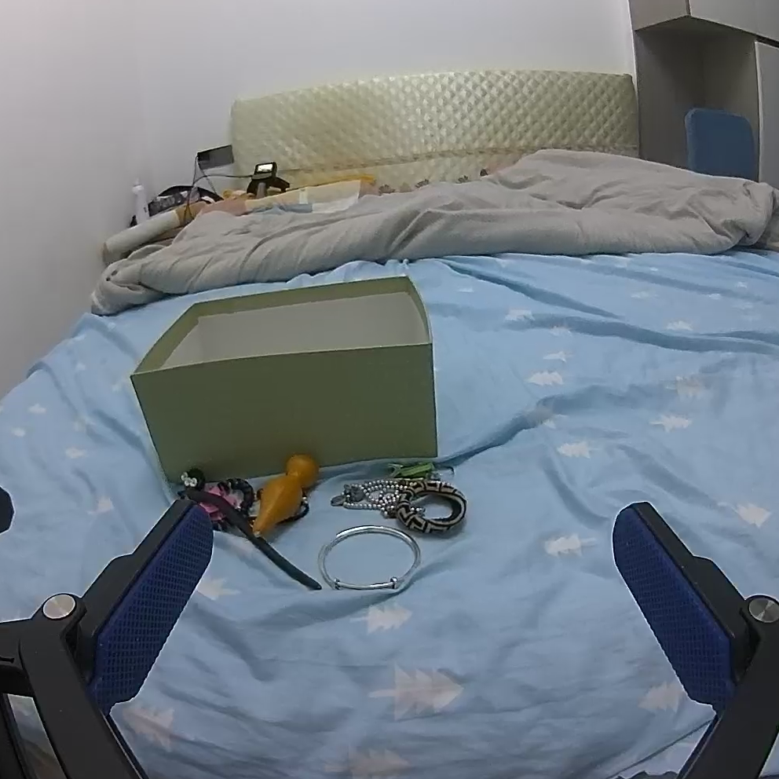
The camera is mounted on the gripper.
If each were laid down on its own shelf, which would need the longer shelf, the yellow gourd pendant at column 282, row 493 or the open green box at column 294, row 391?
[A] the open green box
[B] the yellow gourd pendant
A
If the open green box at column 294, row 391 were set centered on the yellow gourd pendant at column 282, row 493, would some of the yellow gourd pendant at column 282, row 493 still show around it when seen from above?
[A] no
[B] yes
A
